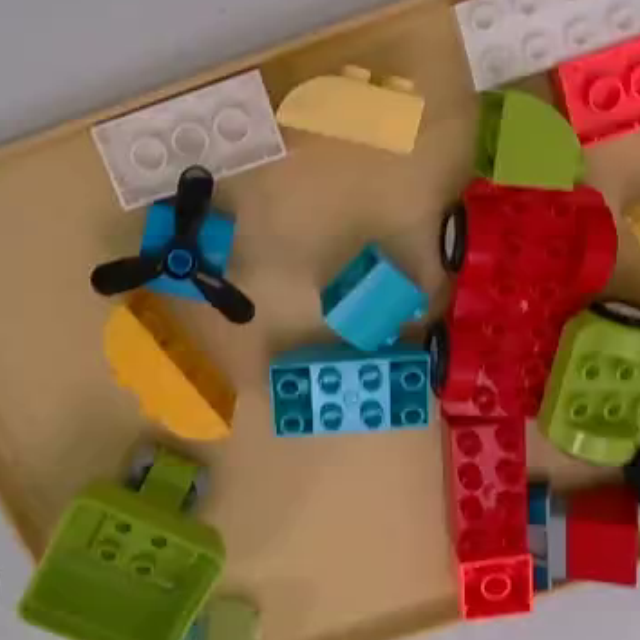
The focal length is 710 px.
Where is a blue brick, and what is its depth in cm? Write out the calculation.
Position in the image: (349, 391)
Edges: (270, 393), (429, 382)
Size in pixels = √((429 − 270)² + (393 − 382)²) = 159 px
Actual size ≈ 6.3 cm
Distance = focal length × actual size / size in pixels = 710 × 6.3 / 159 = 28.1 cm
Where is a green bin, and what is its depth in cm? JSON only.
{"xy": [123, 570], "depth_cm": 30.1}
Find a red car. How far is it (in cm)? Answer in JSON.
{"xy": [521, 295], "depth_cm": 26.9}
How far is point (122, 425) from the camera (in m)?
0.30
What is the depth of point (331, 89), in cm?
23.6
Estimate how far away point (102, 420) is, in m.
0.30
